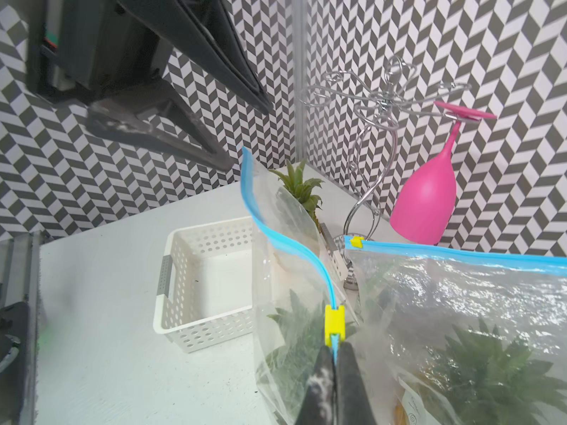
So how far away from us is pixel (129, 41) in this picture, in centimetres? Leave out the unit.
15.7
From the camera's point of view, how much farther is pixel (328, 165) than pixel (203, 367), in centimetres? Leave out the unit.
40.8
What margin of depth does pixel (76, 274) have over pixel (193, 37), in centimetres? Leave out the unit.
40.6
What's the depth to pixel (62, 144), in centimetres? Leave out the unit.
58.3
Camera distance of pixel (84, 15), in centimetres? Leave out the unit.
13.0
